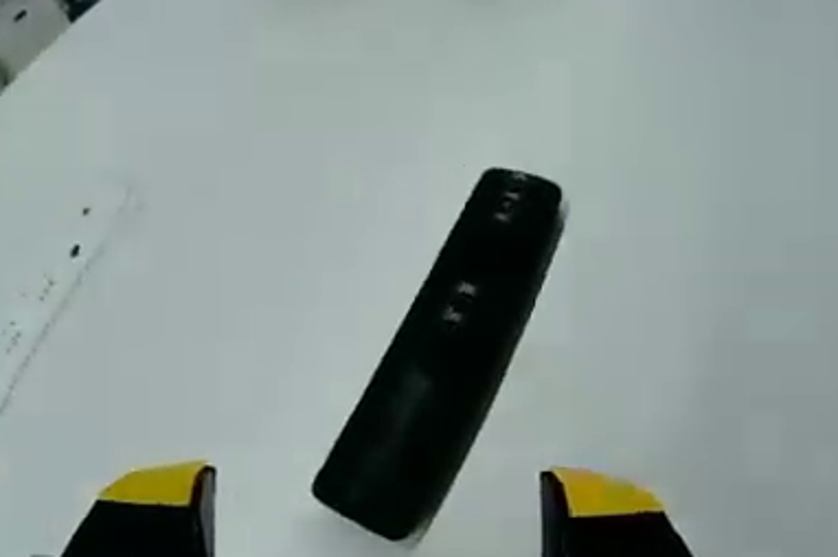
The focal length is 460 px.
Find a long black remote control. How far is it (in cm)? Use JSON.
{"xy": [444, 354], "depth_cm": 16.1}
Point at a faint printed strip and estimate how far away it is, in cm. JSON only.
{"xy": [31, 336], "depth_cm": 23.0}
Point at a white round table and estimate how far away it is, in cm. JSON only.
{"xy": [755, 180], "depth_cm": 17.7}
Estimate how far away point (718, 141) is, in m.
0.195
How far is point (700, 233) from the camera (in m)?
0.172
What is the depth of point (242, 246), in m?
0.226
